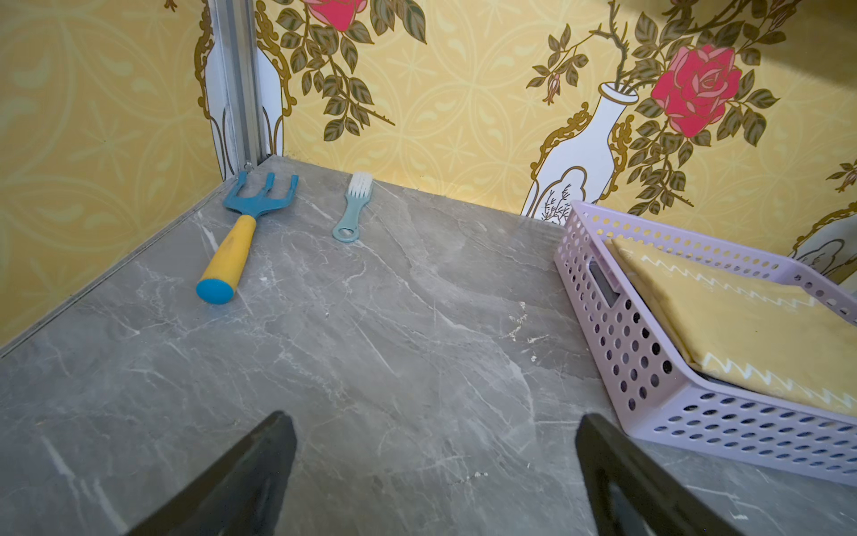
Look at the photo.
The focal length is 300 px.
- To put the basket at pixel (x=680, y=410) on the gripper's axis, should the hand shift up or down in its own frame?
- Move the gripper down.
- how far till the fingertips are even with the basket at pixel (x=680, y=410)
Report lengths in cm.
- Something like 7.8 cm.
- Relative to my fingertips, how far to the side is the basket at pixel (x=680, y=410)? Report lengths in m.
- 0.172 m to the right, approximately.
